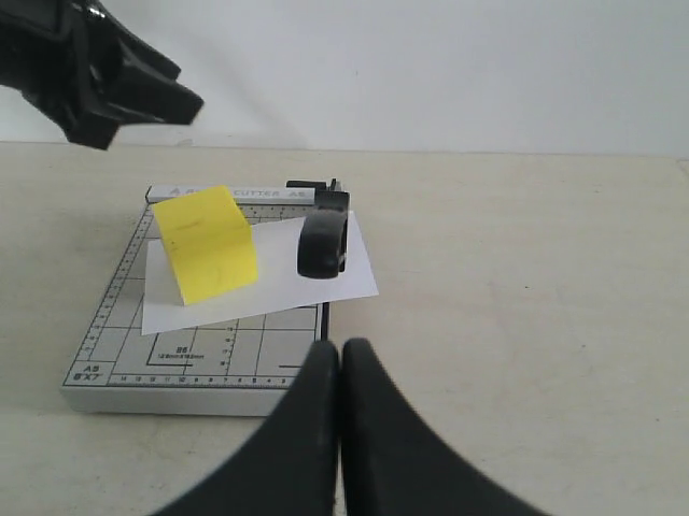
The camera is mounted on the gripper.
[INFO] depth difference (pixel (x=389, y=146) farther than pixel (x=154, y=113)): 0.356m.
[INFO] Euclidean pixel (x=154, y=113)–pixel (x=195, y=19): 0.307m.
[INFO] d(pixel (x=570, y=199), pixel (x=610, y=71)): 0.143m.
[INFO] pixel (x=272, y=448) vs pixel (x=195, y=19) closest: Pixel (x=272, y=448).
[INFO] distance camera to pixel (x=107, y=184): 0.612m.
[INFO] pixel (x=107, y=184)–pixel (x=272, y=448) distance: 0.604m.
